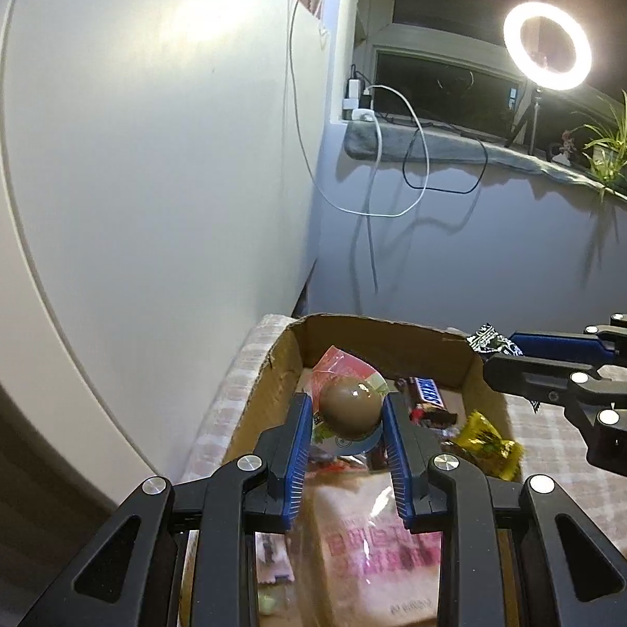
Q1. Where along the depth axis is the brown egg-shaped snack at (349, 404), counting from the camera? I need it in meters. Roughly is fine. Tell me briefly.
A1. The range from the camera to the brown egg-shaped snack at (349, 404) is 0.11m.

